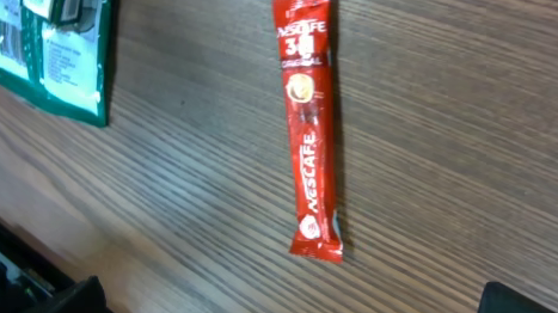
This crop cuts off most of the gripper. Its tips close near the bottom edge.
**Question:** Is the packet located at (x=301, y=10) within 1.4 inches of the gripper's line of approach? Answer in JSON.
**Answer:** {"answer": false}

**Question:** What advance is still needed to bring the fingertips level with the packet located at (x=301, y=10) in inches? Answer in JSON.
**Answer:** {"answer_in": 5.9}

